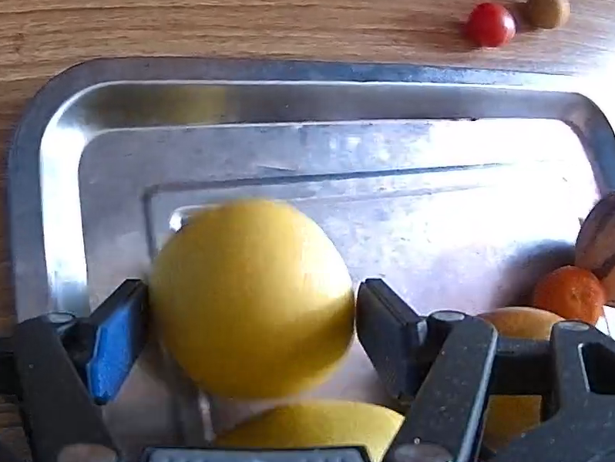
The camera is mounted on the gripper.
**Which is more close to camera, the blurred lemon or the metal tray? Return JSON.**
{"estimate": "blurred lemon"}

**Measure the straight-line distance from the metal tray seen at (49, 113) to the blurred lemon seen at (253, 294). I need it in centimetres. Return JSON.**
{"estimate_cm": 9.2}

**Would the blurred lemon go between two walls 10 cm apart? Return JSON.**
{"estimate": true}

